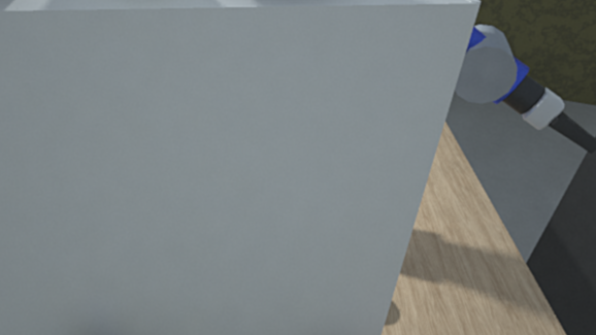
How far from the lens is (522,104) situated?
2.611ft

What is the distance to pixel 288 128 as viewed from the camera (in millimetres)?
405

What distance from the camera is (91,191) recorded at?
400mm

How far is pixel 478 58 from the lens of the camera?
0.764m

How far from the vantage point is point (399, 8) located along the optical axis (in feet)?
1.180

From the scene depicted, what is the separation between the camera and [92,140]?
14.57 inches

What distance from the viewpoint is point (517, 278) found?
98.0 centimetres

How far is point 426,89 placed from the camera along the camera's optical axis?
1.351 feet

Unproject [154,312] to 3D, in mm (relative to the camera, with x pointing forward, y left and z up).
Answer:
(519, 171, -172)

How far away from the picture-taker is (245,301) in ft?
1.781
